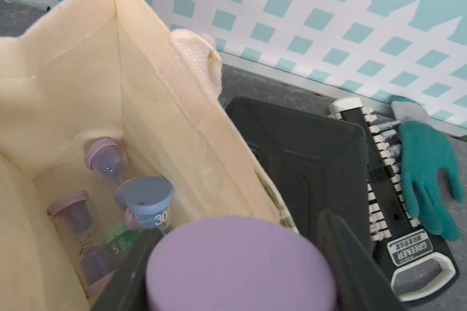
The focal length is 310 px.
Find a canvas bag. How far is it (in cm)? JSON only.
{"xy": [52, 74], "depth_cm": 18.7}
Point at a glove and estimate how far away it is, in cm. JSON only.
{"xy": [427, 149], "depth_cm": 46.9}
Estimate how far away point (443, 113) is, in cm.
51.5
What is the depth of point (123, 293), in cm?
7.1
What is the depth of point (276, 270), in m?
0.077
